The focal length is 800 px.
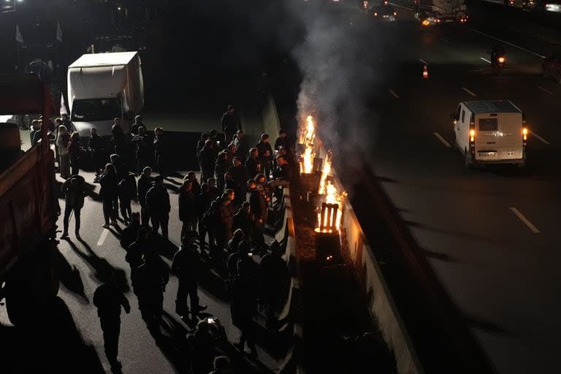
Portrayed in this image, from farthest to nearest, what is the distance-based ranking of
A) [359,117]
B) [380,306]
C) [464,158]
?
[359,117] → [464,158] → [380,306]

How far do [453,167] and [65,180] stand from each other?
11.6 metres

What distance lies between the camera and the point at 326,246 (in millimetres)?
16188

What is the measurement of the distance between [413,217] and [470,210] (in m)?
1.61

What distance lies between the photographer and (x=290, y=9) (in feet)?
222

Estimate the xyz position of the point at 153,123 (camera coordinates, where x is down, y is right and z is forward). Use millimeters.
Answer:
(-2385, -4785, 30094)

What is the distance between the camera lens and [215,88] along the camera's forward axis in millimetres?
37156

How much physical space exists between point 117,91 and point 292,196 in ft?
29.7

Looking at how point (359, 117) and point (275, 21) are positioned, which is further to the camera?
point (275, 21)

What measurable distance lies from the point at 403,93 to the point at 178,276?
23323mm

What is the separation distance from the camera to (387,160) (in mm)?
25312

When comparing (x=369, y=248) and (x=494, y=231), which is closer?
(x=369, y=248)

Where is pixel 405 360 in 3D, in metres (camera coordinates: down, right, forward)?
(2.41, 1.74, 11.05)

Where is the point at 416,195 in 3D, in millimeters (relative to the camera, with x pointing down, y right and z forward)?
(230, 3728, 21812)

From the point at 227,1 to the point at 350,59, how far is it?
24.1 meters

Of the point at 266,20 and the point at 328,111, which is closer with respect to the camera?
the point at 328,111

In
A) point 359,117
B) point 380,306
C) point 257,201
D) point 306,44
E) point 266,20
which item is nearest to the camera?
point 380,306

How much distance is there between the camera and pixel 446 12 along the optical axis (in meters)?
55.1

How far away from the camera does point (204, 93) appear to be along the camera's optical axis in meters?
36.0

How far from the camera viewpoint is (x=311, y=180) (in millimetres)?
20531

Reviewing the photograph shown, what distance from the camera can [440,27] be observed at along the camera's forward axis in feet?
184

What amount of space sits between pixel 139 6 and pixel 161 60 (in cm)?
397

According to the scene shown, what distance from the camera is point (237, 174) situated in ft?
61.4
